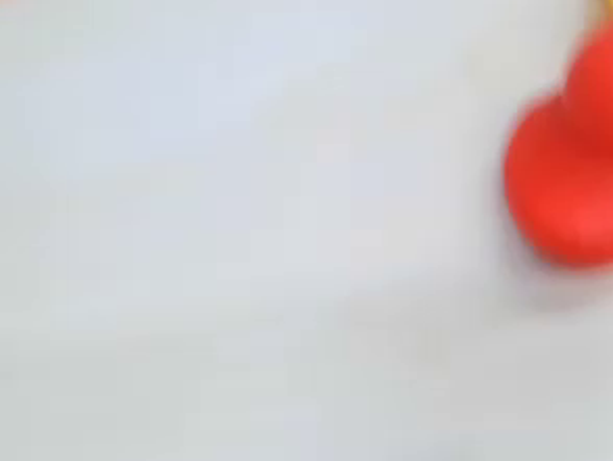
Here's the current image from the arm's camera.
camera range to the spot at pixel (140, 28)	0.25 m
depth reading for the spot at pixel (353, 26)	0.23 m
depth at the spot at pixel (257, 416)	0.21 m
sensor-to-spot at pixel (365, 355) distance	0.21 m
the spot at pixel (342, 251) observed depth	0.22 m
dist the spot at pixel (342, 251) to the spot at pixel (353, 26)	0.07 m
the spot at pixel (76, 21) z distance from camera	0.26 m
